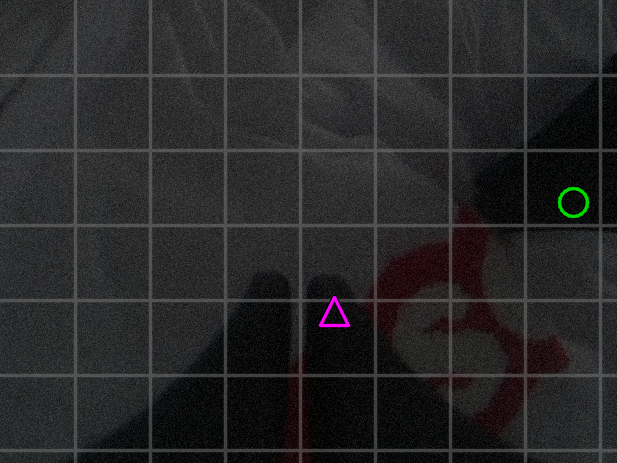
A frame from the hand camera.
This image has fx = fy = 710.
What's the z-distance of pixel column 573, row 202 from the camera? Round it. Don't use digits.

twenty-two centimetres

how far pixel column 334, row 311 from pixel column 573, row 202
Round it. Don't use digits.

fourteen centimetres

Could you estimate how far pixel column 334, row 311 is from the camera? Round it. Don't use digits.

ten centimetres

